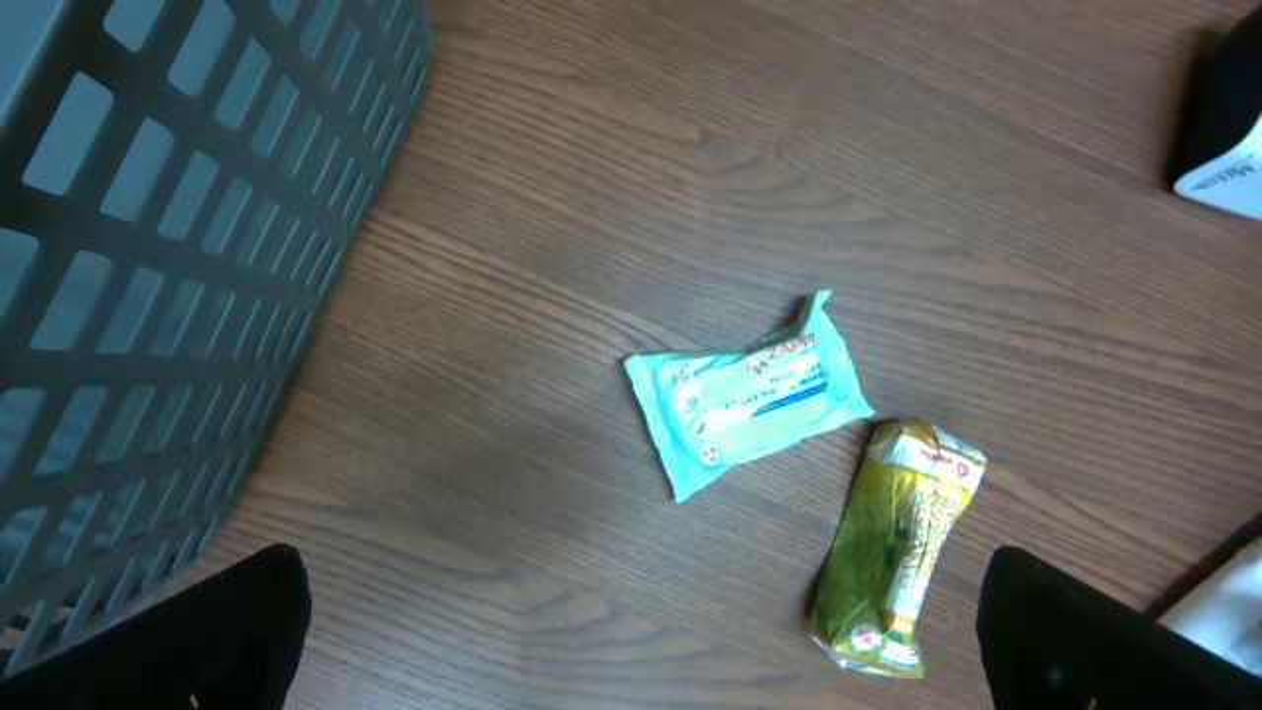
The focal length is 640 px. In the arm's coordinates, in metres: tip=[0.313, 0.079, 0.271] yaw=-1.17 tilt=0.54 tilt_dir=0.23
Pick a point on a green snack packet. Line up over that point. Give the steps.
Green snack packet: at (921, 470)
Spot straight below the gripper: (581, 452)
Error right in the image: about 0.180 m
Error up in the image: about -0.006 m
Image right, in the arm's axes = (cos(yaw), sin(yaw)) = (cos(-1.17), sin(-1.17)) = (0.390, -0.921)
Image up, in the arm's axes = (-sin(yaw), cos(yaw)) = (0.921, 0.390)
Move = error right * image right + error up * image up = 0.180 * (0.390, -0.921) + (-0.006) * (0.921, 0.390) = (0.065, -0.168) m
New position = tip + move = (0.313, 0.079) + (0.065, -0.168) = (0.378, -0.089) m
Length of the move = sqrt(0.065^2 + (-0.168)^2) = 0.180 m
Lined up already (within 0.02 m)? 0.180 >= 0.02, so no
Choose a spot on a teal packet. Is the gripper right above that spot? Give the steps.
Teal packet: at (734, 405)
Spot straight below the gripper: (581, 452)
Error right in the image: about 0.082 m
Error up in the image: about 0.028 m
Image right, in the arm's axes = (cos(yaw), sin(yaw)) = (cos(-1.17), sin(-1.17)) = (0.390, -0.921)
Image up, in the arm's axes = (-sin(yaw), cos(yaw)) = (0.921, 0.390)
Move = error right * image right + error up * image up = 0.082 * (0.390, -0.921) + 0.028 * (0.921, 0.390) = (0.058, -0.065) m
New position = tip + move = (0.313, 0.079) + (0.058, -0.065) = (0.371, 0.014) m
Length of the move = sqrt(0.058^2 + (-0.065)^2) = 0.087 m
Lined up (within 0.02 m)? 0.087 >= 0.02, so no
